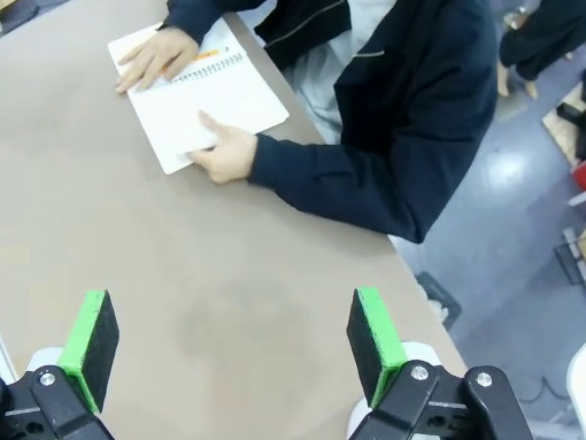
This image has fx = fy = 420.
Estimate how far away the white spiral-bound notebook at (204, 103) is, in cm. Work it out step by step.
True size ≈ 21.7 cm
Endpoints: (149, 142), (256, 67)
Size in pixels = sqrt((256 - 149)^2 + (142 - 67)^2) = 131 px
Depth = focal length * true size / size in pixels = 420 * 21.7 / 131 = 69.6 cm
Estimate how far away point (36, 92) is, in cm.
64.3
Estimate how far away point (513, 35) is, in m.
1.596
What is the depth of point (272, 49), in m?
0.815
